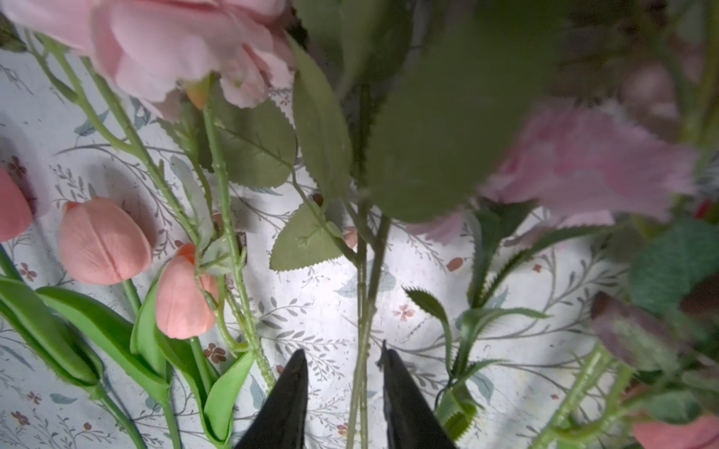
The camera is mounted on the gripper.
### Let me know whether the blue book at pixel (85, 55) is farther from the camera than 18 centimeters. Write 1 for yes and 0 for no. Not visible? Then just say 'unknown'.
unknown

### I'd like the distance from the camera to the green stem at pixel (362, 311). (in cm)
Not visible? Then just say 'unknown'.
13.7

